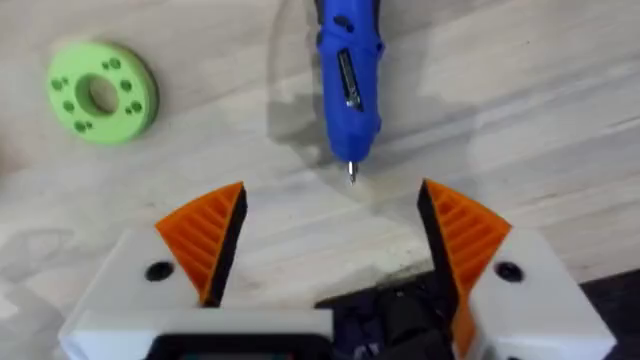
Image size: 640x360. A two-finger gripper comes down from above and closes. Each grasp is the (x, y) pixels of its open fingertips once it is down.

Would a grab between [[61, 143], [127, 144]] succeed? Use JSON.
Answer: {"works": false, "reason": "finger_hits_object"}

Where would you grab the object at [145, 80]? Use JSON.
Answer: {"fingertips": [[81, 30], [107, 90]]}

